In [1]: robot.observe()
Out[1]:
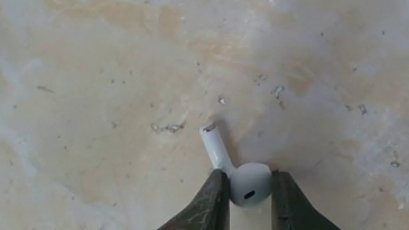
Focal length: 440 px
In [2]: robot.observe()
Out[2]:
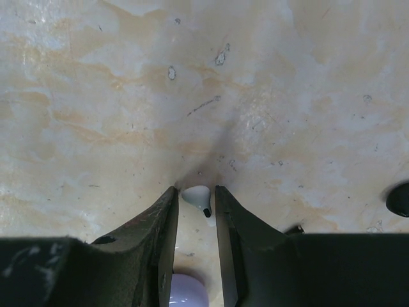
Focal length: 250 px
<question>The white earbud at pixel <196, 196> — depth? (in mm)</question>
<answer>Maybe 151mm.</answer>
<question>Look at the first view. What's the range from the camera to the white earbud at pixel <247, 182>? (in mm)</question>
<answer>150mm, roughly.</answer>
